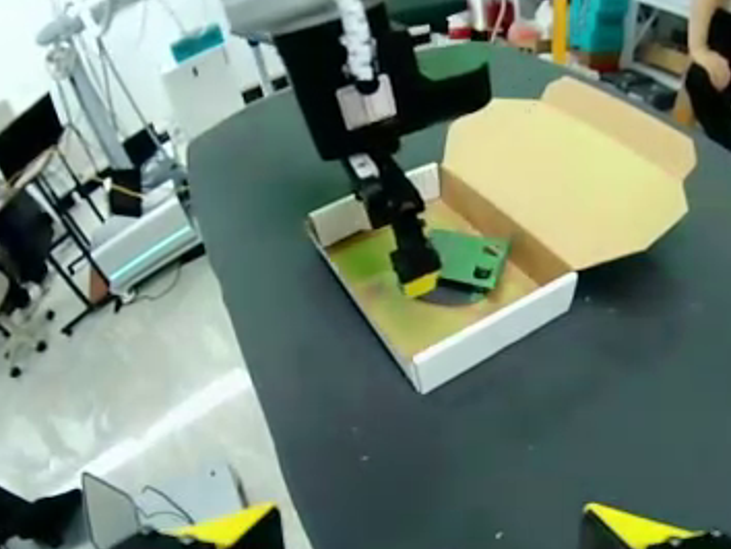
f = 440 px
Estimate the distance between the camera and the point at [387, 360].
A. 4 feet
B. 1 foot
C. 2 feet
=> B
What's the camera's distance to the point at [533, 42]?
A. 1 foot
B. 9 feet
C. 4 feet
D. 2 feet
=> B
In this picture, how far from the camera is the point at [634, 9]?
A. 12 feet
B. 7 feet
=> B
Estimate the distance that separates the point at [634, 9] and the point at [387, 360].
A. 5 feet
B. 10 feet
=> B
Guess how far the point at [193, 73] is from the lens.
A. 4 feet
B. 8 feet
=> B
Is the point at [589, 411] or the point at [430, 203] the nearer one?
A. the point at [430, 203]
B. the point at [589, 411]
=> B
I'd like the distance from the camera to the point at [186, 31].
A. 4 feet
B. 8 feet
=> B
